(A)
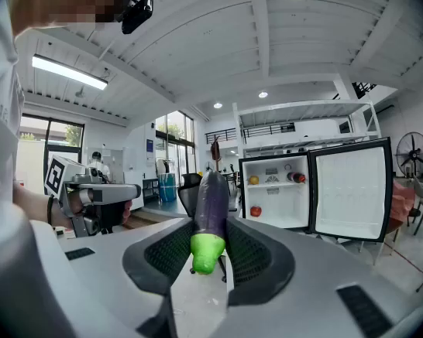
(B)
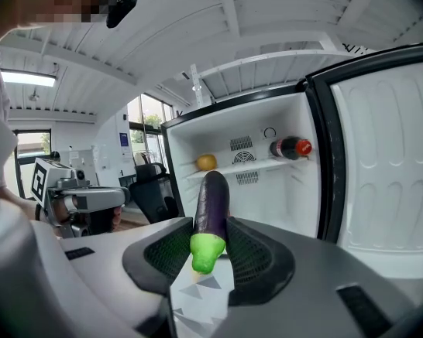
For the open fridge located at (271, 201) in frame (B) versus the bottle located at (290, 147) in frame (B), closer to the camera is the bottle.
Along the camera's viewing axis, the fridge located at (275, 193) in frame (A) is 81 cm out.
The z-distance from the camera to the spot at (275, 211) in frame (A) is 80 cm.
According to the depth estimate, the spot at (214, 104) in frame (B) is 27 cm from the camera.
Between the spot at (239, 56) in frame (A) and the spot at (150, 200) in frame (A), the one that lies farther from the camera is the spot at (150, 200) in frame (A).
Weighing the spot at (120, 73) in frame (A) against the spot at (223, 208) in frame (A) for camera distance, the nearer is the spot at (223, 208) in frame (A).
